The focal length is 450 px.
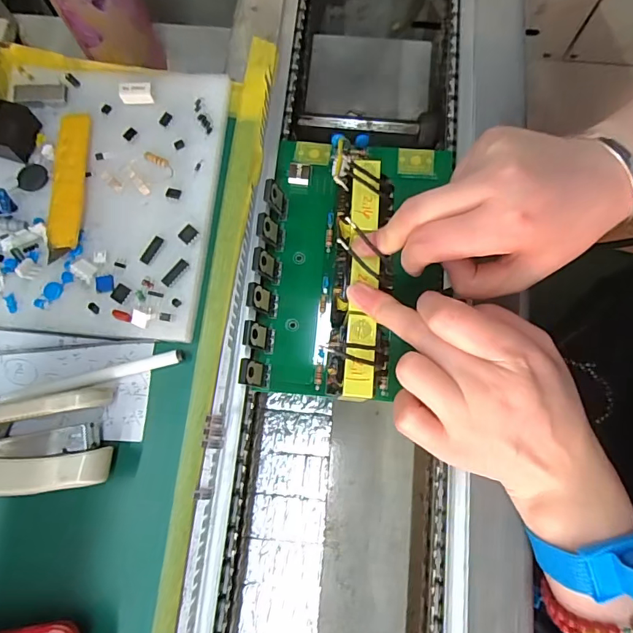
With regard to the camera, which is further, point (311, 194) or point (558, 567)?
point (311, 194)

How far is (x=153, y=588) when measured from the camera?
247 millimetres

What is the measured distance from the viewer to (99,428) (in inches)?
10.65

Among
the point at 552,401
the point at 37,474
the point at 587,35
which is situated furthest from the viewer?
the point at 587,35

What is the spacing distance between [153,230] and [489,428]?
0.745 ft

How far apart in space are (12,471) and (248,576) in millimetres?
192

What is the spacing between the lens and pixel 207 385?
0.868 ft

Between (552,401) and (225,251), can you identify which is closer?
(552,401)

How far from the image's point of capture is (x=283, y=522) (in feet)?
1.158

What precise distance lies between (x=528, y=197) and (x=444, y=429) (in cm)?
11.0

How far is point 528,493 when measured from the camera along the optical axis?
225 millimetres

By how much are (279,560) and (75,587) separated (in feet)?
0.481

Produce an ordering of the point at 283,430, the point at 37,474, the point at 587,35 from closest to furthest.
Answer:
the point at 37,474 < the point at 283,430 < the point at 587,35

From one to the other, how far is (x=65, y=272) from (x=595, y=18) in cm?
63.9

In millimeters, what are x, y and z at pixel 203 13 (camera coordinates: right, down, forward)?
(-142, -382, 568)

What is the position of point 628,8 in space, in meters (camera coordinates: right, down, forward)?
(0.359, -0.355, 0.519)

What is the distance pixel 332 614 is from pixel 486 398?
24.7 centimetres

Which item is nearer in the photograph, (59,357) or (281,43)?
(59,357)

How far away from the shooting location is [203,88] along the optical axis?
0.308 m

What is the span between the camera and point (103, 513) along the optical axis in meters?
0.261

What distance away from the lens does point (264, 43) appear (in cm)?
32.9

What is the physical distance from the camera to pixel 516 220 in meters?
0.199

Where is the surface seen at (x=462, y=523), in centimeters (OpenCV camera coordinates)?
(8.2, 11.7, 25.5)
